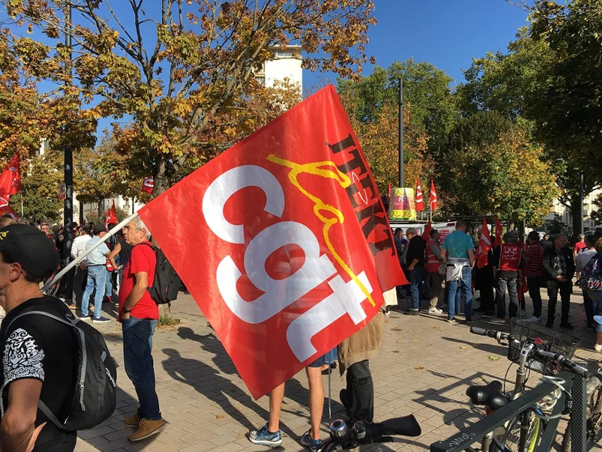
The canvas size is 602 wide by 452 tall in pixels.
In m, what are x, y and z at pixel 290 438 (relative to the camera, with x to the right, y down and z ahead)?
(-0.09, 1.83, 4.45)

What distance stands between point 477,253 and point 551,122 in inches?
114

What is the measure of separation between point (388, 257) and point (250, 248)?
118cm

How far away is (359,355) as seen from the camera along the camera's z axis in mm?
3977

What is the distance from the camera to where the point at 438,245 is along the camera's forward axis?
10.5m

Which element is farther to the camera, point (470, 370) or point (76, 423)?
point (470, 370)

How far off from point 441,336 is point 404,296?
451cm

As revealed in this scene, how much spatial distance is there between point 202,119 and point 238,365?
845cm

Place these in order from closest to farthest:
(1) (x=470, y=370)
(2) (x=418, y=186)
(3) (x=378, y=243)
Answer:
(3) (x=378, y=243) < (1) (x=470, y=370) < (2) (x=418, y=186)

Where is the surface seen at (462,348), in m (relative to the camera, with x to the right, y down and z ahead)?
(2.38, 1.81, 7.63)

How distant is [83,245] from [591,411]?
339 inches

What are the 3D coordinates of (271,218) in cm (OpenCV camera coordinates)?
(-17, -4, 304)

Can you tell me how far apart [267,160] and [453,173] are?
4262 cm

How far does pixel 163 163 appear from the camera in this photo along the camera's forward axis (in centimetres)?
965

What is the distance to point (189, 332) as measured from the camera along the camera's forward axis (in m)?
8.74

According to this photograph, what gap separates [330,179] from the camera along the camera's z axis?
3102mm

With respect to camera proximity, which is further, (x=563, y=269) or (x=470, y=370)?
(x=563, y=269)

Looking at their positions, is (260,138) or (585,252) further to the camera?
(585,252)

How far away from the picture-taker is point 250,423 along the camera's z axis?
15.9ft

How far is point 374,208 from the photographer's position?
357 cm

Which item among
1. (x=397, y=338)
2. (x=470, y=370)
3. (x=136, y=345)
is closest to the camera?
(x=136, y=345)

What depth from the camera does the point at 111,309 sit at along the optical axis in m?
11.0

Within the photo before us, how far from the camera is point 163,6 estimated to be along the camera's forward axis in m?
9.55
